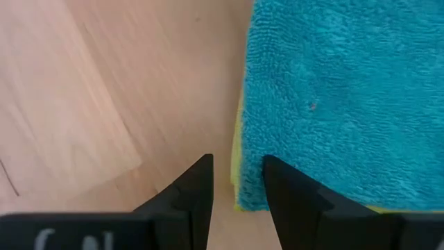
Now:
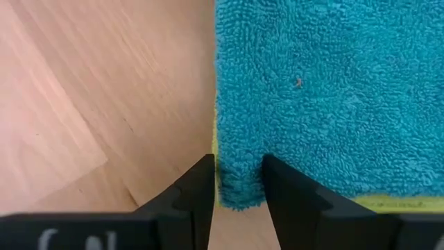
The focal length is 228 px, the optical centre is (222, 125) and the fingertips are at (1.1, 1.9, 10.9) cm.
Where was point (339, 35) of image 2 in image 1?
[341, 73]
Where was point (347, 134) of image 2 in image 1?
[348, 151]
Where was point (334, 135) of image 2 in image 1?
[336, 151]
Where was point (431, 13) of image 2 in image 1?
[416, 61]
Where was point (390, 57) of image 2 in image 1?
[381, 94]
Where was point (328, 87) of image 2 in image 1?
[330, 113]
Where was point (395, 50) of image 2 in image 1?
[386, 88]
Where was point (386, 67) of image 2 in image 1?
[377, 101]
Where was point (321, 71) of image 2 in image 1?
[326, 100]
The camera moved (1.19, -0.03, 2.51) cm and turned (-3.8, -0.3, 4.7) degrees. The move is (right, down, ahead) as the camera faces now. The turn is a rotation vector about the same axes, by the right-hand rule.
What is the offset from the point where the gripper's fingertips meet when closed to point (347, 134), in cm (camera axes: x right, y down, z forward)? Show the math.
Match in image 1: (348, 151)
Lens distortion: small
Without the rotation = (348, 151) rotated by (3.8, 0.3, -4.7) degrees = (350, 125)
Disparity in y = 125 - 134 = -9 px, too small to triangulate
Depth ≈ 11.8 cm
Right of the camera = (x - centre x) * depth / focal length = (347 - 222) * 11.8 / 228 = 6.5 cm
Down from the camera = (y - centre y) * depth / focal length = (134 - 125) * 11.8 / 228 = 0.5 cm
Offset = (right, down, depth) - fingertips = (6.5, 0.5, 11.8) - (1.1, 1.9, 10.9) = (5.4, -1.4, 0.9) cm
Would the fingertips close on that exact spot? no
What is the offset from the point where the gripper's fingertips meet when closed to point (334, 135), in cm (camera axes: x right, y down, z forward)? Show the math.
Match in image 1: (336, 151)
Lens distortion: small
Without the rotation = (336, 151) rotated by (3.8, 0.3, -4.7) degrees = (338, 126)
Disparity in y = 126 - 135 = -9 px, too small to triangulate
Depth ≈ 11.7 cm
Right of the camera = (x - centre x) * depth / focal length = (334 - 222) * 11.7 / 228 = 5.7 cm
Down from the camera = (y - centre y) * depth / focal length = (135 - 125) * 11.7 / 228 = 0.5 cm
Offset = (right, down, depth) - fingertips = (5.7, 0.5, 11.7) - (1.1, 1.9, 10.9) = (4.6, -1.4, 0.8) cm
Would the fingertips close on that exact spot? maybe
